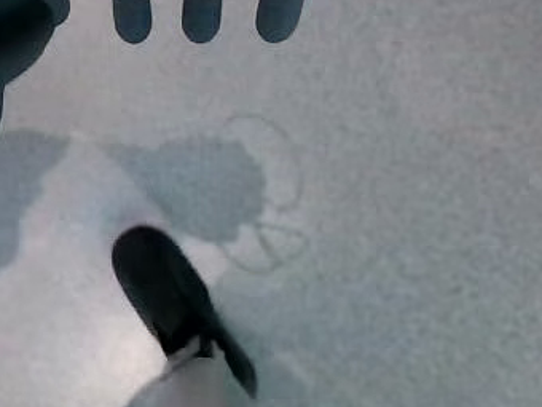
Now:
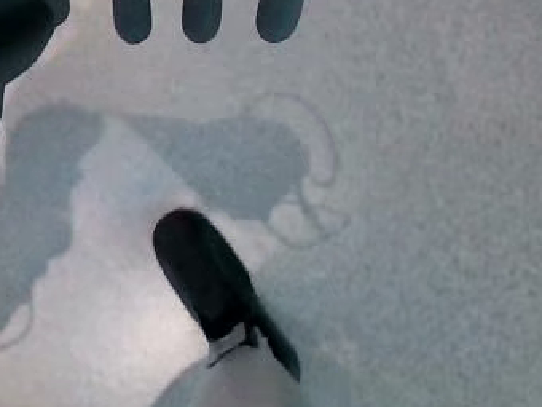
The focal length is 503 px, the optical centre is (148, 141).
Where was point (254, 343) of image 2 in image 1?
[208, 355]
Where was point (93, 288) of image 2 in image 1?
[52, 309]
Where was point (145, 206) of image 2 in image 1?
[105, 223]
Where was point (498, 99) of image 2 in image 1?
[435, 113]
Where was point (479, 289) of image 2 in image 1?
[425, 294]
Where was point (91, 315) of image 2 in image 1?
[51, 336]
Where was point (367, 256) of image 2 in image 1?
[320, 266]
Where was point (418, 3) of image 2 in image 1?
[360, 24]
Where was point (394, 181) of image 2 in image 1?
[343, 192]
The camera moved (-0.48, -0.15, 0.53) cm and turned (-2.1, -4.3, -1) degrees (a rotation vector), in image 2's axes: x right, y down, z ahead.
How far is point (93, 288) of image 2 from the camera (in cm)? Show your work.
Same point in image 1: (52, 309)
Lens distortion: small
With the camera's turn undone = (52, 309) rotated by (2.1, 4.3, 1) degrees = (89, 286)
Disparity in x = 89 − 93 = -4 px, too small to triangulate
Depth ≈ 55.2 cm
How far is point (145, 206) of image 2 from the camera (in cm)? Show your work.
Same point in image 1: (105, 223)
Lens distortion: small
With the camera's turn undone = (105, 223) rotated by (2.1, 4.3, 1) degrees = (142, 203)
Disparity in x = 142 − 145 = -3 px, too small to triangulate
Depth ≈ 54.4 cm
